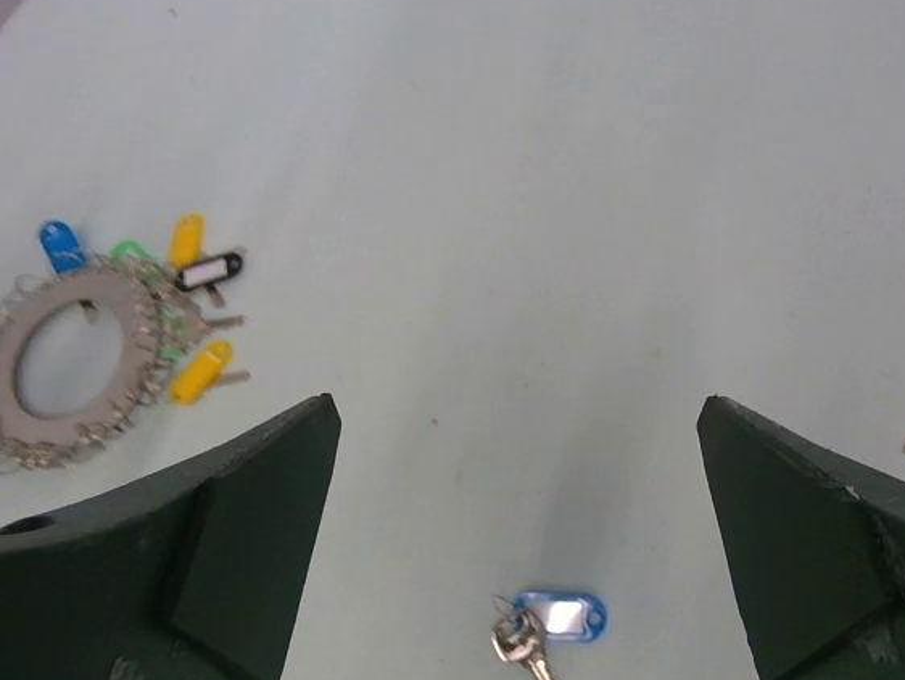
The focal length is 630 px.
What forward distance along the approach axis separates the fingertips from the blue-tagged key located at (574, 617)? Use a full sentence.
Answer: Measured along the approach axis, the fingertips are short of the blue-tagged key located at (574, 617) by 0.3 inches.
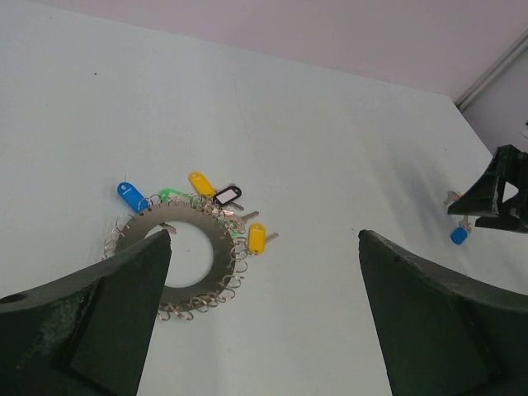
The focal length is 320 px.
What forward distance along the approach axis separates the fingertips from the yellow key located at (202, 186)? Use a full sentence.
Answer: Measured along the approach axis, the fingertips are short of the yellow key located at (202, 186) by 8.6 inches.
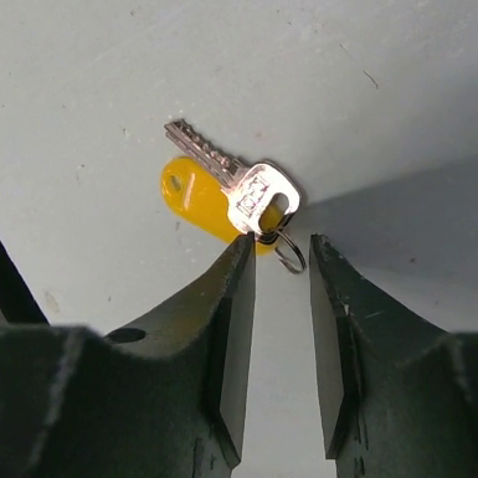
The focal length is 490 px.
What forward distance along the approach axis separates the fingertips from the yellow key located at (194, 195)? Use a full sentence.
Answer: Measured along the approach axis, the fingertips are short of the yellow key located at (194, 195) by 1.0 inches.
